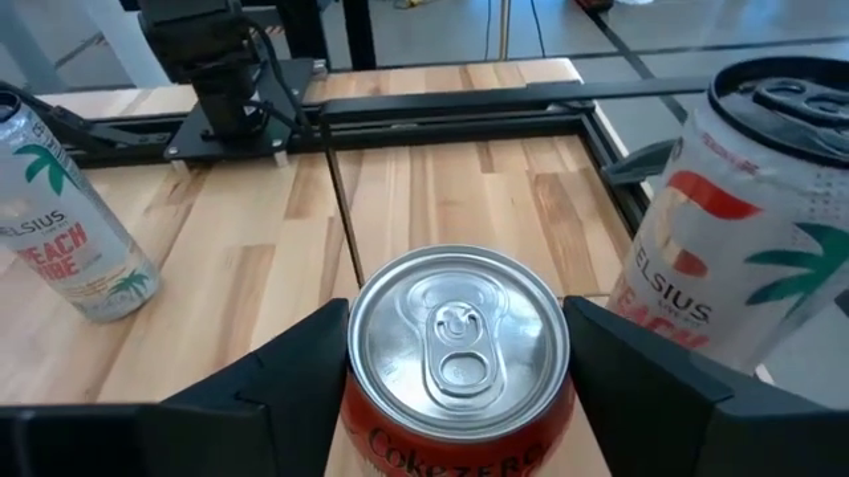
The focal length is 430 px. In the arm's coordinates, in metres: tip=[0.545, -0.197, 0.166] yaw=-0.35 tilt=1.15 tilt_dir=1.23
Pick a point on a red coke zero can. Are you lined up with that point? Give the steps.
Red coke zero can: at (457, 351)
Where the gripper would land if lowered vertically: (463, 314)
Gap right in the picture ~ -0.002 m
Gap up in the picture ~ -0.014 m
Picture right, in the arm's axes = (cos(yaw), sin(yaw)) = (cos(-0.35), sin(-0.35)) = (0.939, -0.343)
Picture up, in the arm's axes = (-sin(yaw), cos(yaw)) = (0.343, 0.939)
Move = gap right * picture right + gap up * picture up = -0.002 * (0.939, -0.343) + (-0.014) * (0.343, 0.939) = (-0.007, -0.012) m
Goal = tip + move = (0.545, -0.197) + (-0.007, -0.012) = (0.538, -0.209) m
Distance to move = sqrt((-0.007)**2 + (-0.012)**2) = 0.014 m
Lined up (within 0.02 m)? 0.014 < 0.02, so yes
